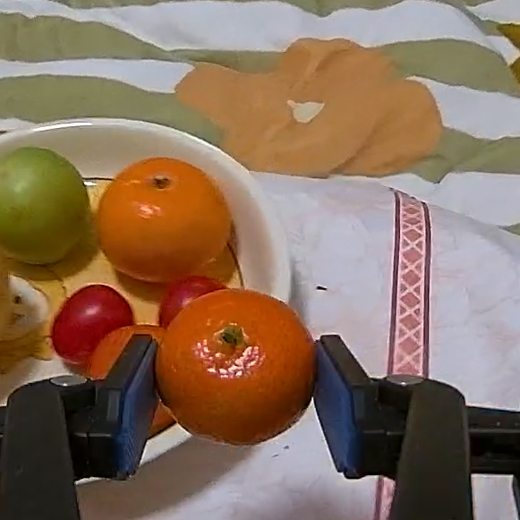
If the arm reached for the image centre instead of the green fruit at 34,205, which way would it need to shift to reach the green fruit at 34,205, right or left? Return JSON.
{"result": "left"}
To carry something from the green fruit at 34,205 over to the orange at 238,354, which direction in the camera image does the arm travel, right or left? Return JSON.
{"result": "right"}
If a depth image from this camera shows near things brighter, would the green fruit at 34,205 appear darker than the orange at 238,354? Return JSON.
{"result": "yes"}
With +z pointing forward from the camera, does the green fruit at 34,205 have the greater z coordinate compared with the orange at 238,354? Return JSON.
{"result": "yes"}
